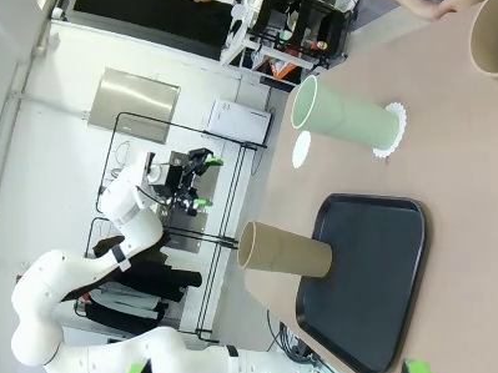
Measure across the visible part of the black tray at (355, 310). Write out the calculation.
Real size ≈ 26.4 cm
Edges: (340, 356), (381, 197)
Apparent size = sqrt((381 - 340)^2 + (356 - 197)^2) = 164 px
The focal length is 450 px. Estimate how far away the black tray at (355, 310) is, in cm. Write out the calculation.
Depth = focal length * real size / apparent size = 450 * 26.4 / 164 = 72.4 cm
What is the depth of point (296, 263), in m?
0.784
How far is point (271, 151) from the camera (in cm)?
426.9
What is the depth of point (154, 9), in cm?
429.7
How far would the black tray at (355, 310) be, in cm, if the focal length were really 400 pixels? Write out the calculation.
Depth = focal length * real size / apparent size = 400 * 26.4 / 164 = 64.4 cm
